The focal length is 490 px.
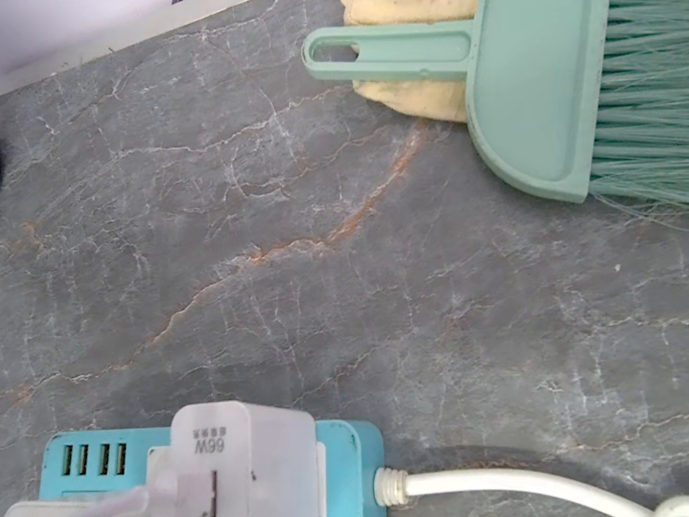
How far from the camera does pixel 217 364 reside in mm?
241

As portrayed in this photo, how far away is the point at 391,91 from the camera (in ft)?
0.789

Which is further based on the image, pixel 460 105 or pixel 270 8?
pixel 270 8

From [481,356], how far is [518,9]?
0.454ft

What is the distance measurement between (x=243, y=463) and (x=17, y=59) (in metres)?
0.384

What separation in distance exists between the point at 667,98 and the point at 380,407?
157mm

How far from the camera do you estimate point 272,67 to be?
28.7cm

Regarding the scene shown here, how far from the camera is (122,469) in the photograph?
21.0cm

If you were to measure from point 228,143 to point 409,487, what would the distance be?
0.194m

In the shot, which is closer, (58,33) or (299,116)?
(299,116)

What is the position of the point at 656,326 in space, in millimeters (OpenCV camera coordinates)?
(116, 24, 184)

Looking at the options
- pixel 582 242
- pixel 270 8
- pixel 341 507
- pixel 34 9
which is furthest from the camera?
pixel 34 9

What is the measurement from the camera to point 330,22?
0.928ft

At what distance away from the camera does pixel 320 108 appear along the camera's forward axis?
0.267 m

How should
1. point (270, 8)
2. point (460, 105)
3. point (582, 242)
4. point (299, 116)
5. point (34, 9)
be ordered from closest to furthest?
1. point (582, 242)
2. point (460, 105)
3. point (299, 116)
4. point (270, 8)
5. point (34, 9)

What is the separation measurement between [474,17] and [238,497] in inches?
8.02

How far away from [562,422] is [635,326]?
0.043 m

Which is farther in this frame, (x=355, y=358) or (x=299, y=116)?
(x=299, y=116)

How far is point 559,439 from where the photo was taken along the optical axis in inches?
7.18

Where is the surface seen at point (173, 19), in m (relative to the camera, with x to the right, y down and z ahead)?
(-0.109, -0.139, 0.331)

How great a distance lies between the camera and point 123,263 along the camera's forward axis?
0.925 feet

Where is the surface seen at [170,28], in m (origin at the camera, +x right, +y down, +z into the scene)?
(-0.111, -0.135, 0.331)

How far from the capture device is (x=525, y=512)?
0.584ft
